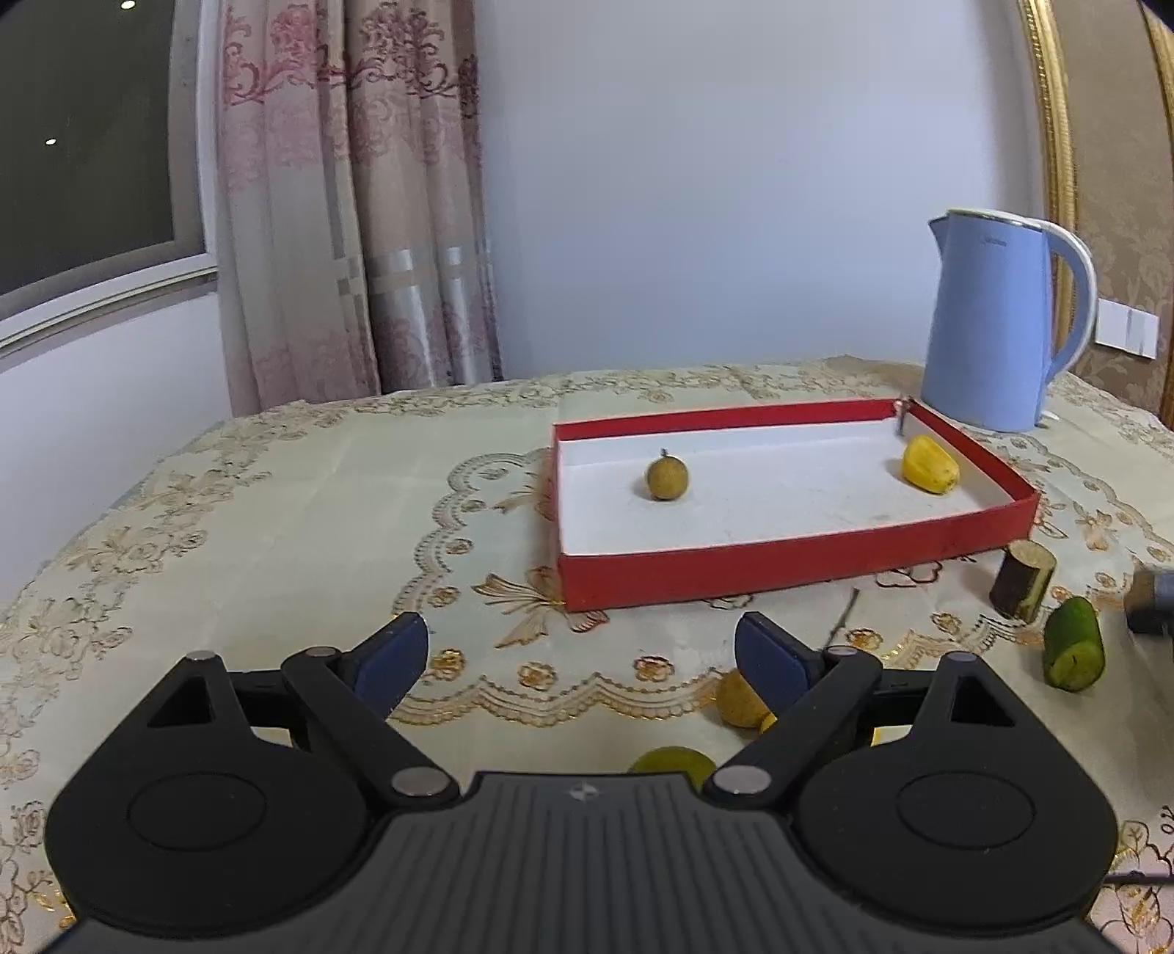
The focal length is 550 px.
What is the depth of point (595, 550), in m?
0.324
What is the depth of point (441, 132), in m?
0.929
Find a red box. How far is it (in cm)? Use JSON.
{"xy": [793, 569], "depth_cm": 27.0}
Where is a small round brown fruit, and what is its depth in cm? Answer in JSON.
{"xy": [666, 478], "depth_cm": 35.9}
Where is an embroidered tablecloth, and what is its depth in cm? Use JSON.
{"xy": [294, 529], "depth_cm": 37.0}
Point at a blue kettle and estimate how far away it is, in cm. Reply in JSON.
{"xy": [999, 323], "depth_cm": 42.6}
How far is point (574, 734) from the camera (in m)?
0.208
